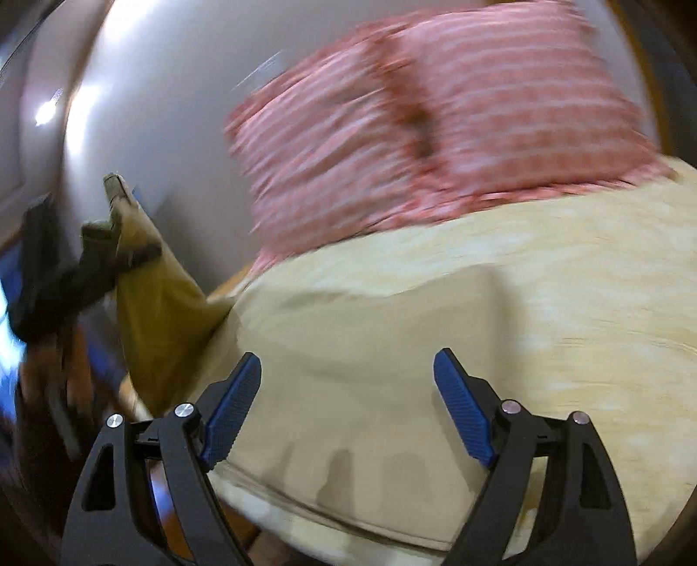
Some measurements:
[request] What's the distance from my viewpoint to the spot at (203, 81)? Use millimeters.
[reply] 580 mm
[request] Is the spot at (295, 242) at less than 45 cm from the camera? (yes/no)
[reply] no
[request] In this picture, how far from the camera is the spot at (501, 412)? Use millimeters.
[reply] 65 mm
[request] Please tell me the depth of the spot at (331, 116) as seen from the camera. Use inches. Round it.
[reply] 18 in
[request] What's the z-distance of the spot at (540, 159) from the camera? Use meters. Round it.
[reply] 0.29 m
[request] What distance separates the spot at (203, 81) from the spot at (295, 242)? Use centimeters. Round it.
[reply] 65 cm
